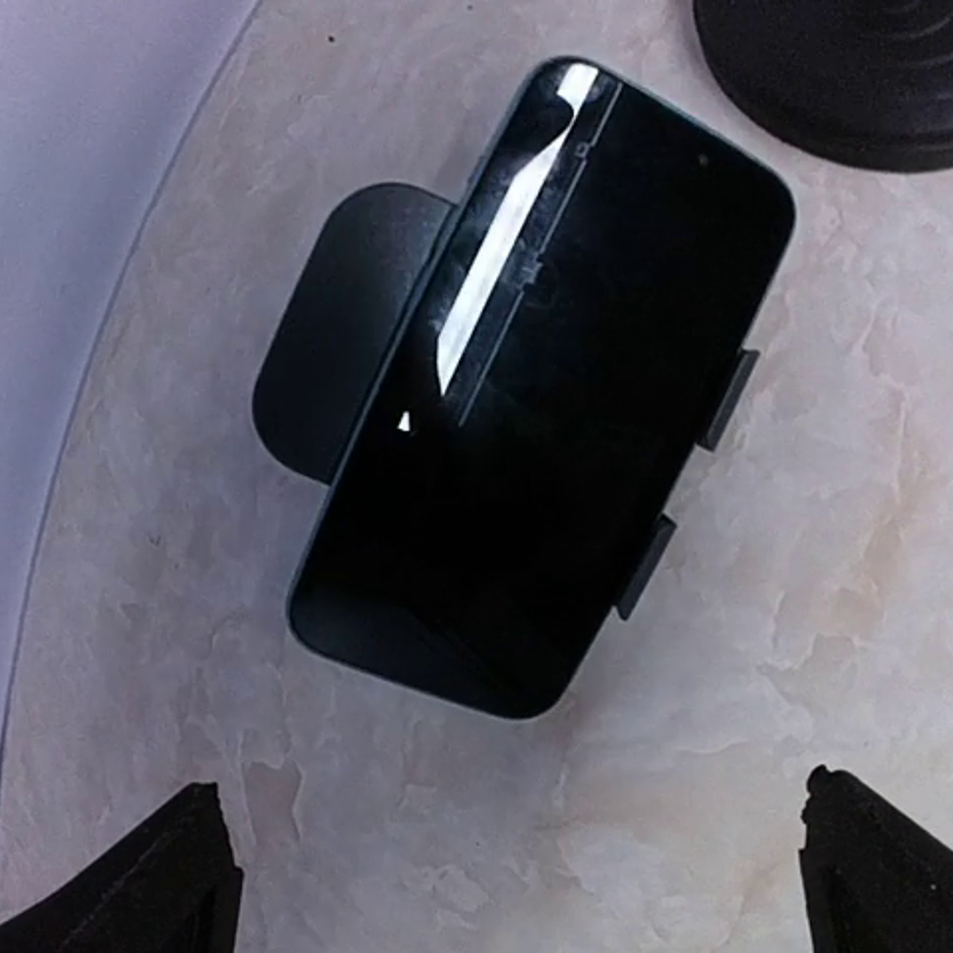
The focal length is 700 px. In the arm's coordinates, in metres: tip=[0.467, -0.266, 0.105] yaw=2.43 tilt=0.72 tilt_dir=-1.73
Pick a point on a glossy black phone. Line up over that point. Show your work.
Glossy black phone: pixel (588, 296)
Where the gripper would land: (660, 712)
Offset right in the picture ≈ 0.001 m
Offset up in the picture ≈ 0.094 m
Picture right, in the arm's axes = (cos(yaw), sin(yaw)) = (cos(2.43), sin(2.43)) = (-0.757, 0.653)
Picture up, in the arm's axes = (-sin(yaw), cos(yaw)) = (-0.653, -0.757)
Move = offset right * picture right + offset up * picture up = 0.001 * (-0.757, 0.653) + 0.094 * (-0.653, -0.757) = (-0.062, -0.071) m
New position = tip + move = (0.467, -0.266) + (-0.062, -0.071) = (0.405, -0.337) m
Length of the move = sqrt((-0.062)^2 + (-0.071)^2) = 0.094 m
Lined up already (within 0.02 m)? 0.094 >= 0.02, so no
